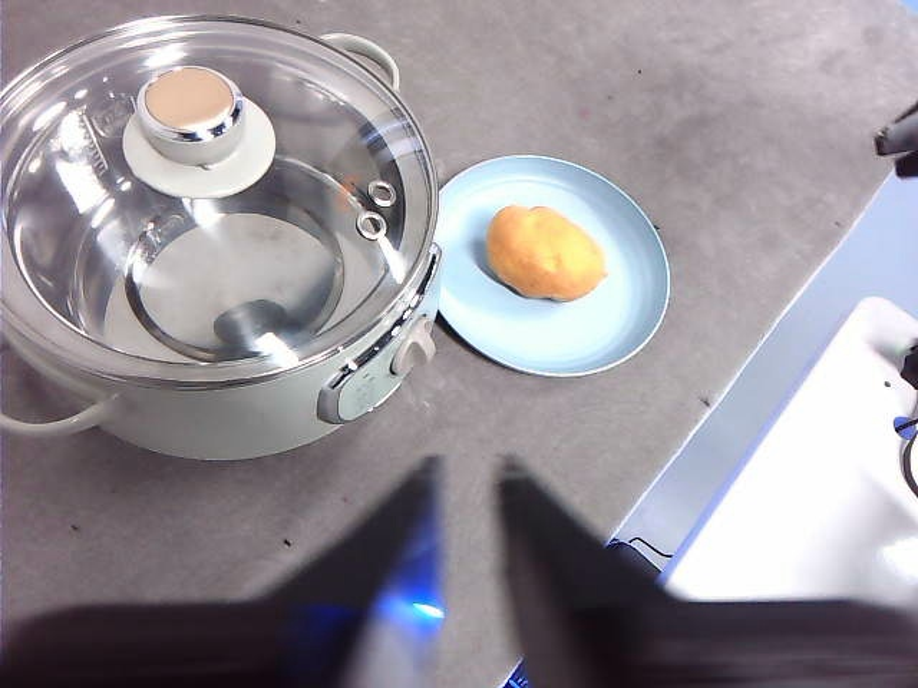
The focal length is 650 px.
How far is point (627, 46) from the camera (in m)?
0.653
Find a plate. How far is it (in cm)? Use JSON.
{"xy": [584, 336], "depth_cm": 49.6}
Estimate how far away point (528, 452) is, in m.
0.458
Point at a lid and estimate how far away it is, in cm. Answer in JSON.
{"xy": [221, 185], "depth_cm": 31.4}
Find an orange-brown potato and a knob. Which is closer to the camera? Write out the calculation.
Orange-brown potato: at (542, 257), depth ≈ 46.4 cm
Knob: at (190, 106), depth ≈ 29.9 cm
Depths: 29.9 < 46.4
Closer to the camera: knob
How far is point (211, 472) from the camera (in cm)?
42.1
